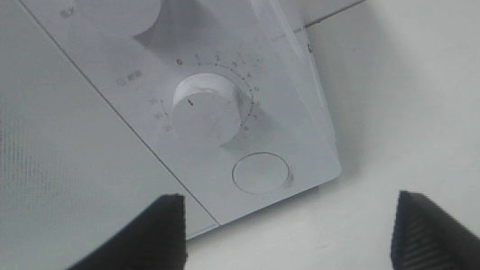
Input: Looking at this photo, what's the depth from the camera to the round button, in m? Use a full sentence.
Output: The round button lies at roughly 0.283 m from the camera.
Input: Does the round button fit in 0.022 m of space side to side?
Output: No
